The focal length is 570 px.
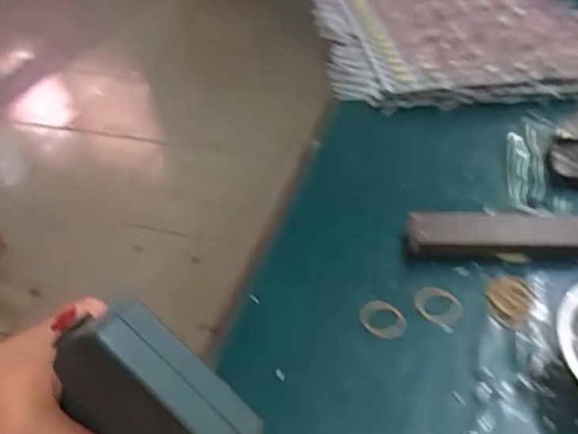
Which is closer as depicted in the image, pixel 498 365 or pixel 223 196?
pixel 498 365

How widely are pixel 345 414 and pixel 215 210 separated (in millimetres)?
1587

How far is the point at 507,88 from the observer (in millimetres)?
599

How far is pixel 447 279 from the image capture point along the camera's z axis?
0.436 metres

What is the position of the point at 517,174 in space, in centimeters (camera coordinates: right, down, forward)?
(22.1, -4.1, 53.8)

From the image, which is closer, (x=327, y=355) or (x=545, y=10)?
(x=327, y=355)

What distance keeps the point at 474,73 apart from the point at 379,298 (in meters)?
0.313

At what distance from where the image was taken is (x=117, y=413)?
0.794ft

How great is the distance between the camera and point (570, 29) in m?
0.624

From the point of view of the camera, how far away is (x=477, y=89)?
0.607 meters

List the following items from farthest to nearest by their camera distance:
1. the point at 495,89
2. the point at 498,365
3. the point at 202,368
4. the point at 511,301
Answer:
the point at 495,89 > the point at 511,301 > the point at 498,365 > the point at 202,368

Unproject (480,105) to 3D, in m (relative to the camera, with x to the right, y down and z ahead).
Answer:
(0.210, -0.122, 0.610)

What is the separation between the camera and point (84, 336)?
226 mm

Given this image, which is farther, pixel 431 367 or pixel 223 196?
pixel 223 196

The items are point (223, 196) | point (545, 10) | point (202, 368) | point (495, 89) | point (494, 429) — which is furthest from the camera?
point (223, 196)

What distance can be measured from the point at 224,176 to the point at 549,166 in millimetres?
1397

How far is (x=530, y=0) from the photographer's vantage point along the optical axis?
662mm

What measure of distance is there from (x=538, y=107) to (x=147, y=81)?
7.400ft

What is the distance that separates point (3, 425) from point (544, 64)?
57.1 cm

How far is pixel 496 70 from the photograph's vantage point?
0.604 m

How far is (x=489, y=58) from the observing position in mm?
616

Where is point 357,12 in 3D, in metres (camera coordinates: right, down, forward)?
(0.101, -0.304, 0.839)

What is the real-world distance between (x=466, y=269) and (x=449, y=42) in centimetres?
32.7
